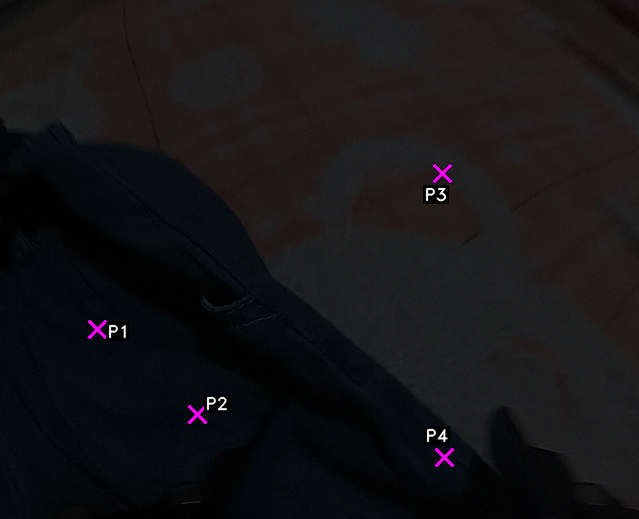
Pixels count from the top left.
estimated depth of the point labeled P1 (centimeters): 13
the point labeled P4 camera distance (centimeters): 11
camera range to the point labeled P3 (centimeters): 20
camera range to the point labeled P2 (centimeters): 12
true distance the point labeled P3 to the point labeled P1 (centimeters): 18
